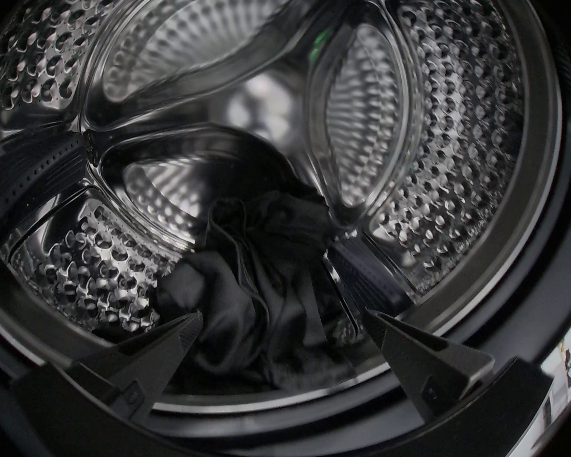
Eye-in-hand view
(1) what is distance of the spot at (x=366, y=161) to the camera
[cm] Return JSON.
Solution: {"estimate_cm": 25.9}
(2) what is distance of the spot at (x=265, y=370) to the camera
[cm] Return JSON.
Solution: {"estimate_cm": 9.6}
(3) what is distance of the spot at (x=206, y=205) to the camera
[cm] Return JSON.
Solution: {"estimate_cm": 23.8}
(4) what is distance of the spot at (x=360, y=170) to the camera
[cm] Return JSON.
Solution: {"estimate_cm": 26.6}
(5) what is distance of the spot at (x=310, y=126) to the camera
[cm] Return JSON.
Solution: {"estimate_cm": 18.3}
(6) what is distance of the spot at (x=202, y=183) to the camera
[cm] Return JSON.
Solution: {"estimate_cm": 21.3}
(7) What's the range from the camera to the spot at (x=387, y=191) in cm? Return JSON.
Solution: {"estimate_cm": 28.3}
